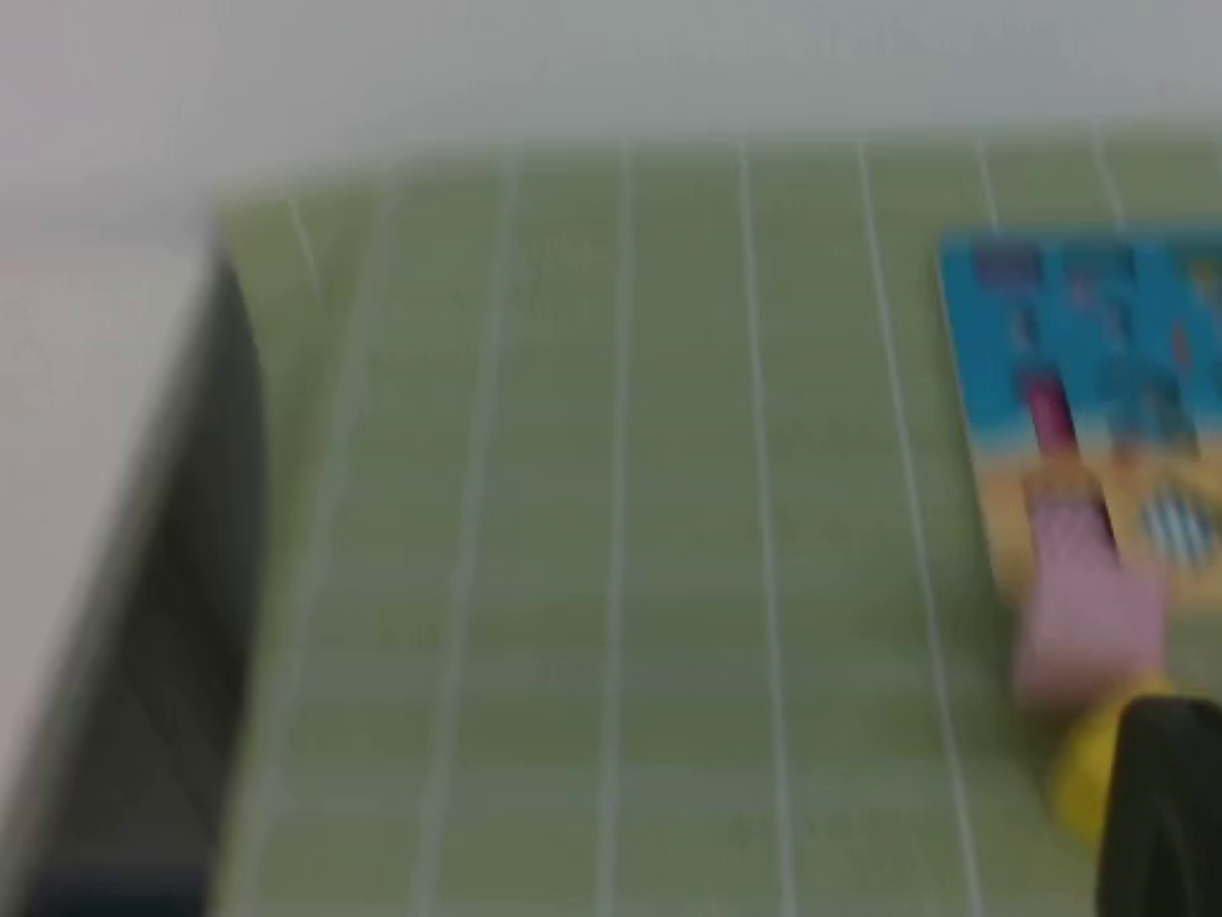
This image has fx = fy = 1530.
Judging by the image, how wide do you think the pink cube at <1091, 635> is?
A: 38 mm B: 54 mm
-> A
